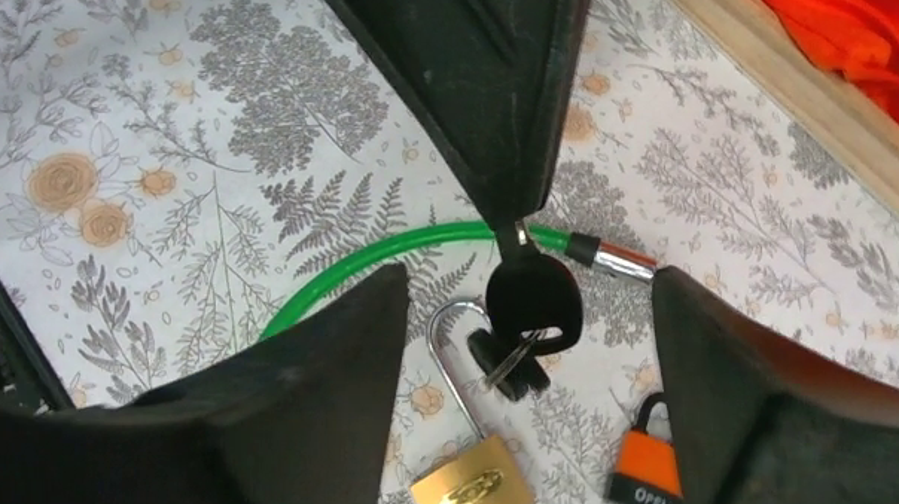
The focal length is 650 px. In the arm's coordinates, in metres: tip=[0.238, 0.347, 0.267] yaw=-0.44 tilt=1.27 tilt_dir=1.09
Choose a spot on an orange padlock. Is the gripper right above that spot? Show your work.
Orange padlock: pixel (643, 489)
Going straight down, the gripper lands at: (529, 279)
Error right in the image ≈ 0.090 m
Error up in the image ≈ -0.054 m
Image right, in the arm's axes = (cos(yaw), sin(yaw)) = (cos(-0.44), sin(-0.44)) = (0.905, -0.426)
Image up, in the arm's axes = (-sin(yaw), cos(yaw)) = (0.426, 0.905)
Move = error right * image right + error up * image up = 0.090 * (0.905, -0.426) + (-0.054) * (0.426, 0.905) = (0.058, -0.087) m
Target = tip + move = (0.238, 0.347) + (0.058, -0.087) = (0.296, 0.260) m
Distance to move = sqrt(0.058^2 + (-0.087)^2) = 0.105 m
Lined up (within 0.02 m)? 0.105 >= 0.02, so no
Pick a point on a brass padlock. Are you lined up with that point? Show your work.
Brass padlock: pixel (472, 497)
Going straight down, the gripper lands at: (529, 279)
Error right in the image ≈ -0.004 m
Error up in the image ≈ -0.056 m
Image right, in the arm's axes = (cos(yaw), sin(yaw)) = (cos(-0.44), sin(-0.44)) = (0.905, -0.426)
Image up, in the arm's axes = (-sin(yaw), cos(yaw)) = (0.426, 0.905)
Move = error right * image right + error up * image up = -0.004 * (0.905, -0.426) + (-0.056) * (0.426, 0.905) = (-0.027, -0.049) m
Target = tip + move = (0.238, 0.347) + (-0.027, -0.049) = (0.211, 0.298) m
Distance to move = sqrt((-0.027)^2 + (-0.049)^2) = 0.056 m
Lined up (within 0.02 m)? 0.056 >= 0.02, so no
